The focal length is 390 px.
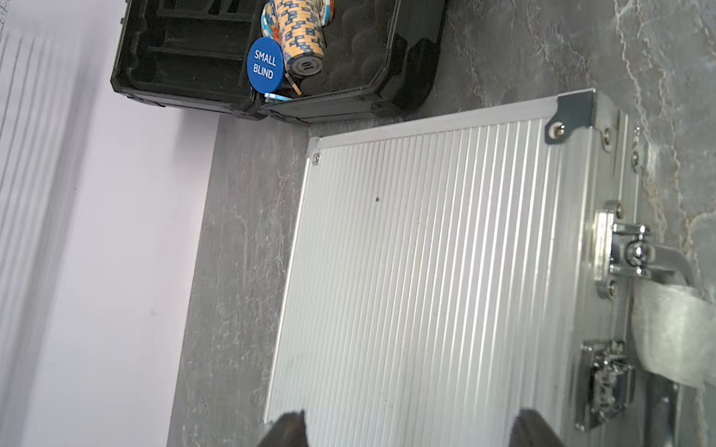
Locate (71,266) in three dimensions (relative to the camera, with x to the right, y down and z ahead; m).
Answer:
(-0.395, 0.056, 0.596)

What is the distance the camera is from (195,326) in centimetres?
60.8

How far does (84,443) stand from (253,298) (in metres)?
0.350

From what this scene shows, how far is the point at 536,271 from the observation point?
156 millimetres

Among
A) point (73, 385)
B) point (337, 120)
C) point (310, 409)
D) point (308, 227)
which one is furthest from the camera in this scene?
point (73, 385)

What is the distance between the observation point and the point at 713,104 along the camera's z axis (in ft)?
0.509

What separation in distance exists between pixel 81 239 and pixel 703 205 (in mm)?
700

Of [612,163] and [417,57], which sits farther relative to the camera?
[417,57]

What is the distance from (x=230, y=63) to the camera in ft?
1.589

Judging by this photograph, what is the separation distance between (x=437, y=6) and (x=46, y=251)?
0.593 m

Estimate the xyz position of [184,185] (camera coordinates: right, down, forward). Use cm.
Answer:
(-28.2, -5.9, 68.2)

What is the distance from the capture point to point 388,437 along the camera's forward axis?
20.1cm

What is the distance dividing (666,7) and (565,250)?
0.133m

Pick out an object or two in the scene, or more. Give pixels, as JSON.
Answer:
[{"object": "chrome latch", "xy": [605, 381]}]

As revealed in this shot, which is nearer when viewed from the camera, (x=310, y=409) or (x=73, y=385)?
(x=310, y=409)

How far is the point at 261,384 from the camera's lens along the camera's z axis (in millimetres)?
426

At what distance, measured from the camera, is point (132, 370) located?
62.9cm

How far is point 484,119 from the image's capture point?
18.8 centimetres
